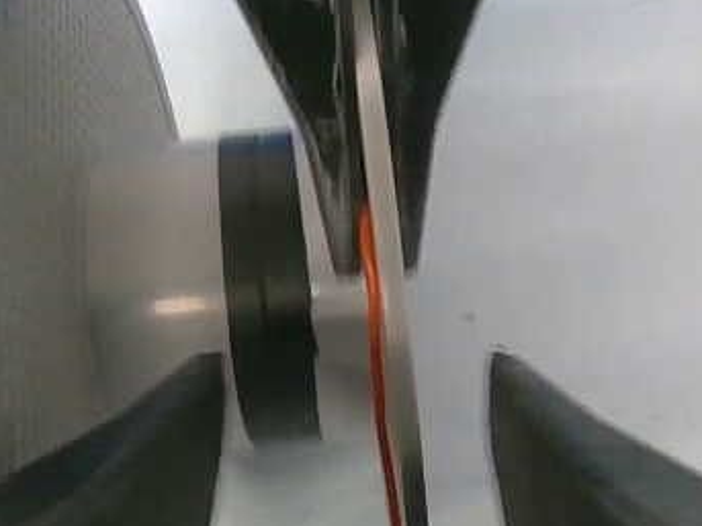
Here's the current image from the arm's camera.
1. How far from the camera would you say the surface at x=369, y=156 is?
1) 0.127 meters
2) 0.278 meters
1)
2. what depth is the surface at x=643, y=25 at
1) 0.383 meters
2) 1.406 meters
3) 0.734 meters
1)
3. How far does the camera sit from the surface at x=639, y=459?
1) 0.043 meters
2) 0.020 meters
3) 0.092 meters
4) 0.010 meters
3)
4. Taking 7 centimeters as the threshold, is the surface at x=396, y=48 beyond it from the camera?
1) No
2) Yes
2)
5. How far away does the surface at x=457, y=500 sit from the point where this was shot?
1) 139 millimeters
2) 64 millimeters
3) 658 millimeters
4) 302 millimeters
4)
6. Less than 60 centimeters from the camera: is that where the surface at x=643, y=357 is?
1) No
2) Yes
2)
